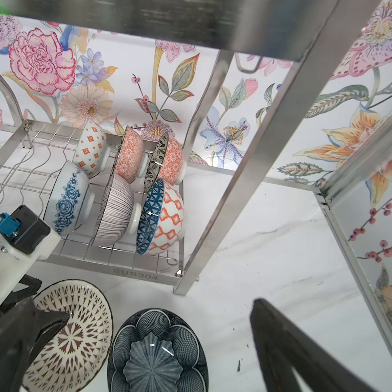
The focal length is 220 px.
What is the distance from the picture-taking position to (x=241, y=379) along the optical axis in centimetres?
32.9

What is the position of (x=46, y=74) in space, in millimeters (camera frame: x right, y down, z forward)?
(-344, -265, 430)

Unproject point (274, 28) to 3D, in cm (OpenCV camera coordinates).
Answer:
(3.8, -8.0, 12.1)

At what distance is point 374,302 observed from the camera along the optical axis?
0.522 m

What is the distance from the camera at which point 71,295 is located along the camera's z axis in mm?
277

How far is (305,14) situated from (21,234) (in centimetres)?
23.9

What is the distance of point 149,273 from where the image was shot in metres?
0.304

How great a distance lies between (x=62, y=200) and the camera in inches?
10.34

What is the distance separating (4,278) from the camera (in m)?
0.160

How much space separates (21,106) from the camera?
1.542 feet

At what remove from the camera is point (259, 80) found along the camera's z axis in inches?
19.37

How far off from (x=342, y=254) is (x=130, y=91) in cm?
55.4

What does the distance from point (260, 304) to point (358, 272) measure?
1.715ft

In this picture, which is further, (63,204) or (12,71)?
(12,71)

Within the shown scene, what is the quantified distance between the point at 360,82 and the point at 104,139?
0.499 metres

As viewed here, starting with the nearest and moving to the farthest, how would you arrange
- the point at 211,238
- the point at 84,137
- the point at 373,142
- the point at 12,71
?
the point at 211,238 → the point at 84,137 → the point at 12,71 → the point at 373,142

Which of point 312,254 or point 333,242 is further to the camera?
point 333,242
